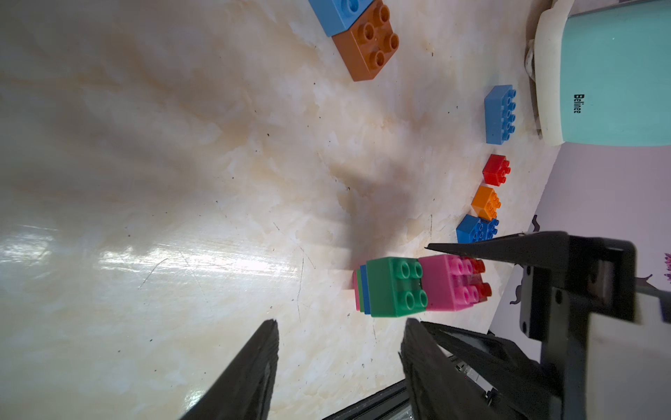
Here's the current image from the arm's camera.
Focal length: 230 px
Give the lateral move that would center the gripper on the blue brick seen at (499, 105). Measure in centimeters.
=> 19.8 centimeters to the right.
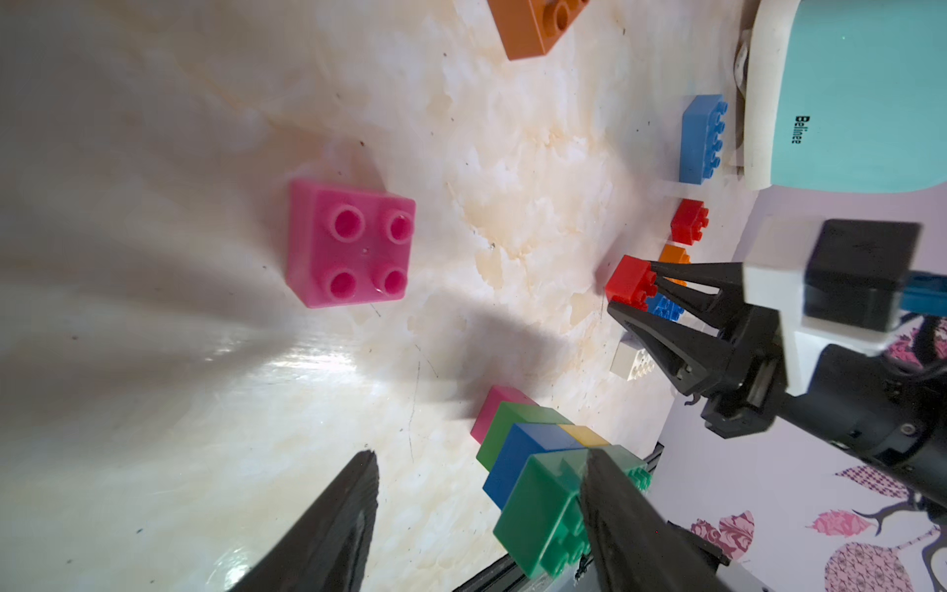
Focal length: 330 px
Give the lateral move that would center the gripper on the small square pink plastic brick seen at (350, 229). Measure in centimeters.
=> 3.4 centimeters to the left.
